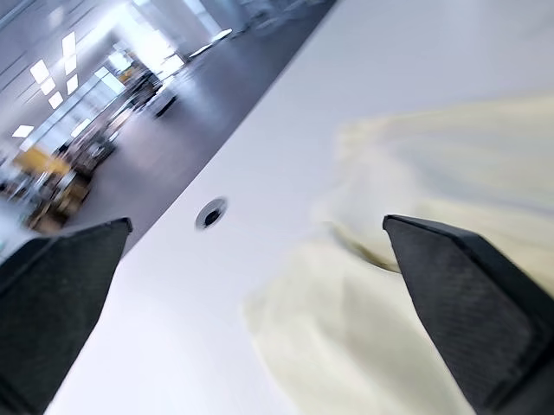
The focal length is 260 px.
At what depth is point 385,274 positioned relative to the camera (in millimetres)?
182

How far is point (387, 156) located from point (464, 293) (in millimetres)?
232

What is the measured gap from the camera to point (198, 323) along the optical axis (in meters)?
0.267

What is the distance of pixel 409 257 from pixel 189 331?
0.249m

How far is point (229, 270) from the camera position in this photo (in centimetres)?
29.6

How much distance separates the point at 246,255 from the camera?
0.975 feet

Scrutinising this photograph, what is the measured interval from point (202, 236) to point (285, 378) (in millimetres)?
253

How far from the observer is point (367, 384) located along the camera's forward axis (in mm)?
146

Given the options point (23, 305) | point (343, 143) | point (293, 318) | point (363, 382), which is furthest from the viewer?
point (343, 143)

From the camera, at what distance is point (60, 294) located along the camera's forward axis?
6.2cm

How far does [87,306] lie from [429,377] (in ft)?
0.494

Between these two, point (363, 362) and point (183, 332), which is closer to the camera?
point (363, 362)

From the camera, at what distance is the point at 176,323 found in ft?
0.949

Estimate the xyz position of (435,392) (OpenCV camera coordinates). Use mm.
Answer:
(77, 83, 124)

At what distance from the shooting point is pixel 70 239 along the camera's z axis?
66 mm

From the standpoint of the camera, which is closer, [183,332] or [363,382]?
[363,382]

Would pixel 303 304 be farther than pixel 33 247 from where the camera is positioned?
Yes

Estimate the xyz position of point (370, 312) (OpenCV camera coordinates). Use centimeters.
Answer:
(6.3, 6.2, 17.2)

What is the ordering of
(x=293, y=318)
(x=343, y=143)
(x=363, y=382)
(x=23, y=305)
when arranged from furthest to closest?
(x=343, y=143), (x=293, y=318), (x=363, y=382), (x=23, y=305)

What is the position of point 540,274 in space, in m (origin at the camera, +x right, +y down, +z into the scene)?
(0.133, 0.028, 0.130)

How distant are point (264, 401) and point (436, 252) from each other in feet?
0.542

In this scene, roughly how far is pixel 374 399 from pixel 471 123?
0.229 m

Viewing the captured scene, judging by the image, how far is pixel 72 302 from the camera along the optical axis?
66mm
